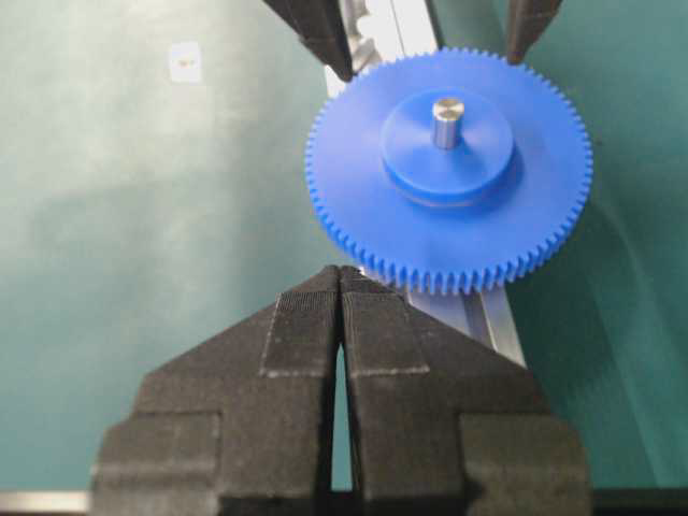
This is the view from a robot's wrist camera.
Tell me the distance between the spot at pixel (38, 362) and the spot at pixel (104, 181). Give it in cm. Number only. 10
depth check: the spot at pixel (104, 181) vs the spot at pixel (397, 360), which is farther spot at pixel (104, 181)
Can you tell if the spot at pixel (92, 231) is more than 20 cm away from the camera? Yes
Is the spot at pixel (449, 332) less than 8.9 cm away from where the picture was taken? No
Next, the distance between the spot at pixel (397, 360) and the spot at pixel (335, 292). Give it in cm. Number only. 4
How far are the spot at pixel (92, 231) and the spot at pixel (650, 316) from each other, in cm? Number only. 26
